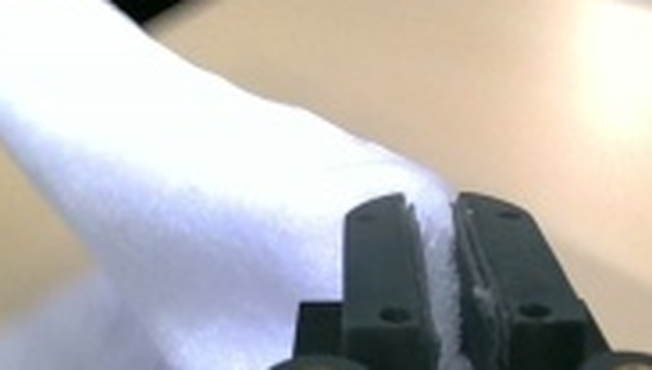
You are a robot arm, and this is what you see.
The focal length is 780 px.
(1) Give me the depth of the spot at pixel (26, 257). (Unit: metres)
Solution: 0.498 m.
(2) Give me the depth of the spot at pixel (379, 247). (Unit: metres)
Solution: 0.092 m.
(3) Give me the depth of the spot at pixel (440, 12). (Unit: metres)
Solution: 0.582 m.
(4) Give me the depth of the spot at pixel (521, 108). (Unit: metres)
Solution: 0.474 m.
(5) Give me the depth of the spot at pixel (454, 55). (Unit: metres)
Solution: 0.538 m.
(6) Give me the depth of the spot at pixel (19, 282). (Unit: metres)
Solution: 0.481 m.
